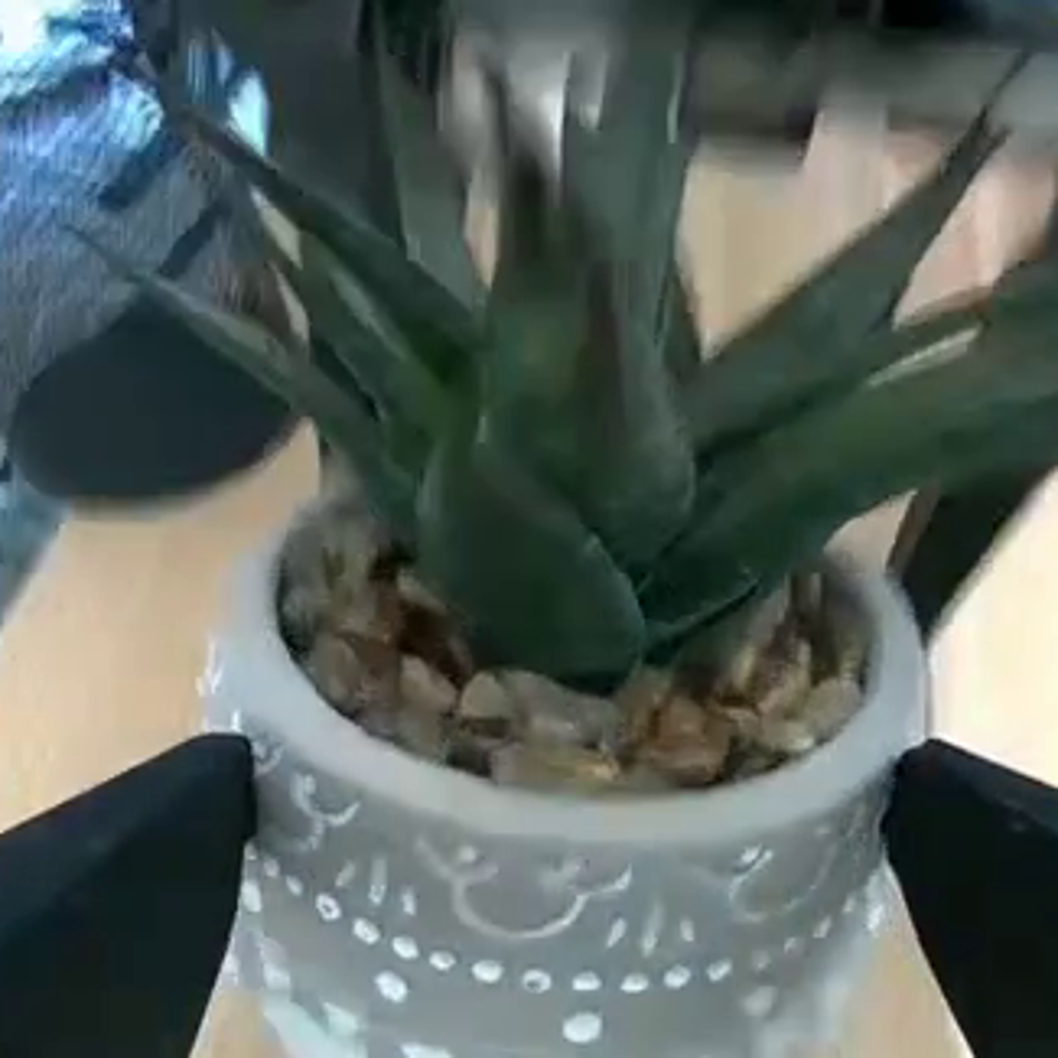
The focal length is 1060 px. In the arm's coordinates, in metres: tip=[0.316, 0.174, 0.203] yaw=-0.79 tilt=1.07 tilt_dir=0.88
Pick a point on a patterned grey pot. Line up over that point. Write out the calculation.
Patterned grey pot: pixel (568, 880)
Going straight down, the gripper lands at: (578, 779)
Error right in the picture ≈ -0.001 m
Error up in the picture ≈ -0.015 m
Picture right, in the arm's axes = (cos(yaw), sin(yaw)) = (cos(-0.79), sin(-0.79)) = (0.704, -0.710)
Picture up, in the arm's axes = (-sin(yaw), cos(yaw)) = (0.710, 0.704)
Move = error right · picture right + error up · picture up = -0.001 · (0.704, -0.710) + (-0.015) · (0.710, 0.704) = (-0.011, -0.010) m
Target = tip + move = (0.316, 0.174) + (-0.011, -0.010) = (0.305, 0.164) m
Length of the move = √((-0.011)² + (-0.010)²) = 0.015 m
Lined up before moving (within 0.02 m)? 0.015 < 0.02, so yes
